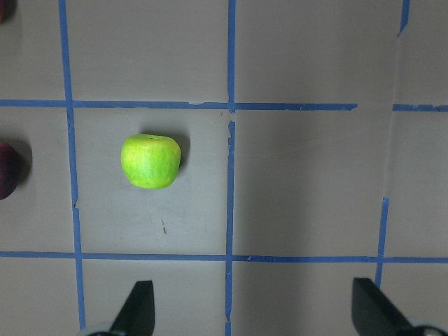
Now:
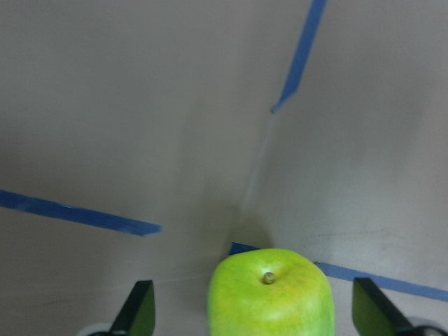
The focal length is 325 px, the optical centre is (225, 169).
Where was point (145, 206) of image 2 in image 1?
[276, 94]
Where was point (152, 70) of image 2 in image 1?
[266, 18]
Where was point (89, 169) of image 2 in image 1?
[243, 79]
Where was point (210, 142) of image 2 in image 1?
[304, 50]
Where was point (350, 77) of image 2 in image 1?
out of view
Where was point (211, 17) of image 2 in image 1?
out of view
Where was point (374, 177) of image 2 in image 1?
[409, 47]
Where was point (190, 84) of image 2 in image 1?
[287, 20]
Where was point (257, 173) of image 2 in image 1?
[336, 62]
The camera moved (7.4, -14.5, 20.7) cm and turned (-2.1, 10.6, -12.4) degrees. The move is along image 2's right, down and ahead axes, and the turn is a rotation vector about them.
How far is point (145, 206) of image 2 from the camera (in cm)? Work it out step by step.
Match in image 1: (276, 94)
Lens distortion: small
With the camera's turn undone = (276, 94) rotated by (2.1, -10.6, 12.4) degrees = (232, 89)
Parallax in y = 89 - 206 = -117 px
Pixels from centre = 89 - 169 = -80 px
Depth = (focal length × move down - pixels from centre × move ahead) / parallax = (325 × (-14.5) - (-80) × 20.7) / (-117) = (-4712.5 - (-1656)) / (-117) = -3056.5 / (-117) = 26.1 cm
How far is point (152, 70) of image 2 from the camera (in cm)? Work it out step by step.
Match in image 1: (266, 18)
Lens distortion: small
With the camera's turn undone = (266, 18) rotated by (2.1, -10.6, 12.4) degrees = (239, 12)
Parallax in x = 239 - 152 = 87 px
Pixels from centre = 239 - 225 = 14 px
Depth = (focal length × move right - pixels from centre × move ahead) / parallax = (325 × 7.4 - 14 × 20.7) / 87 = (2405 - 289.8) / 87 = 2115.2 / 87 = 24.3 cm
